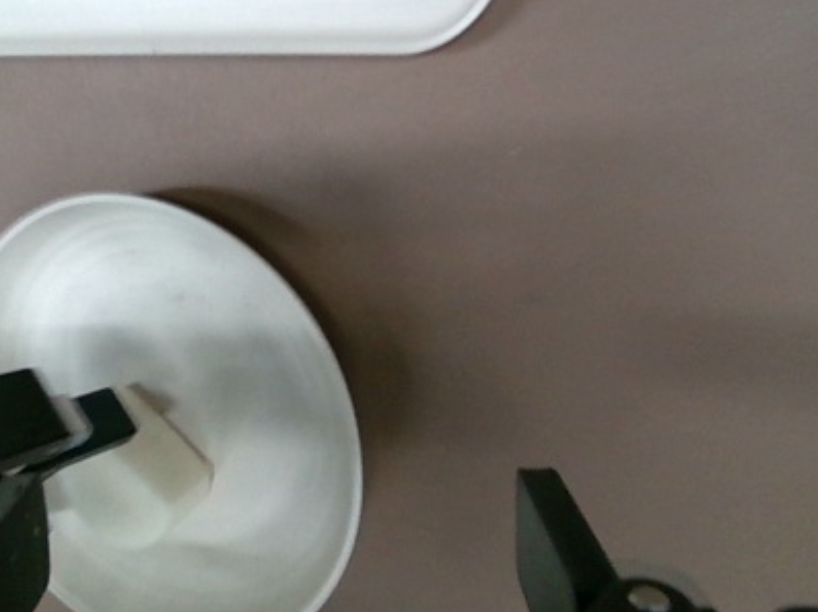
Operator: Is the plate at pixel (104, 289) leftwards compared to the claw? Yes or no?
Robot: Yes.
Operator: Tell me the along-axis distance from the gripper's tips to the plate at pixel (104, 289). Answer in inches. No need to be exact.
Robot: Approximately 7 in.
